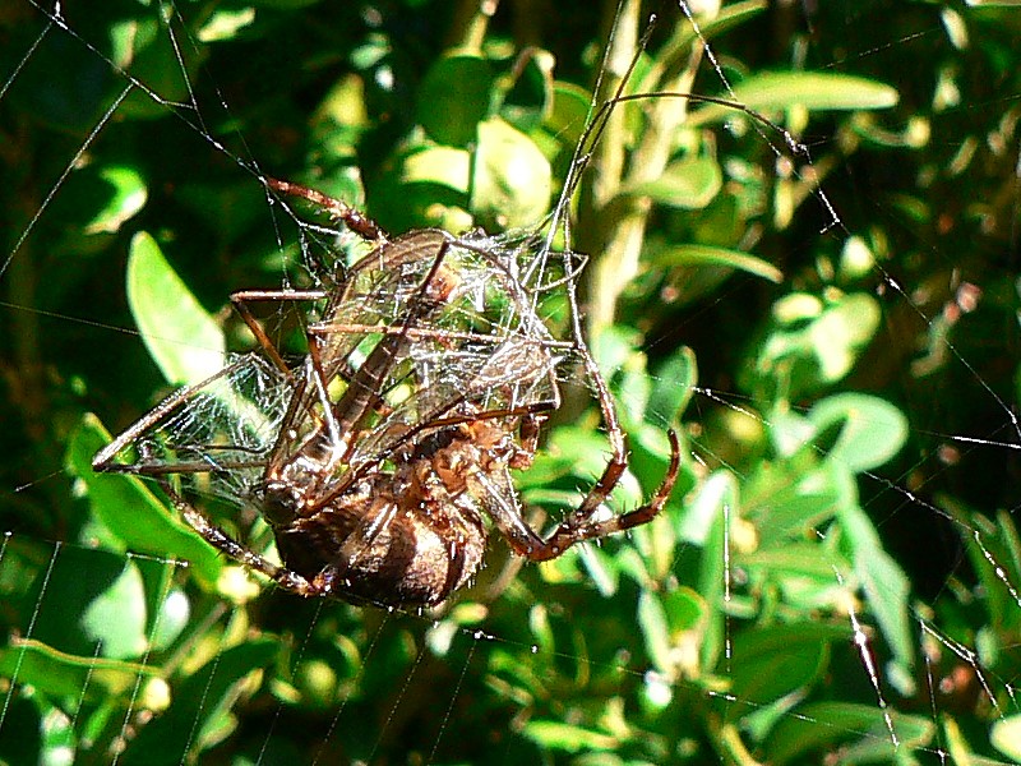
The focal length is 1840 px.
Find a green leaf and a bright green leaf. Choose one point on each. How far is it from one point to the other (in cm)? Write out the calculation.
Green leaf: at (800, 95), depth ≈ 12.2 cm
Bright green leaf: at (137, 508), depth ≈ 10.9 cm
Offset across the image ≈ 4.9 cm
Depth offset = 12.2 − 10.9 = 1.3 cm
Total distance = √(offset across the image² + depth offset²) = √(4.9² + 1.3²) = 5.1 cm
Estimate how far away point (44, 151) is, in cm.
12.4
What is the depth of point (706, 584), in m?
0.117
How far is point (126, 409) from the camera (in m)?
0.126
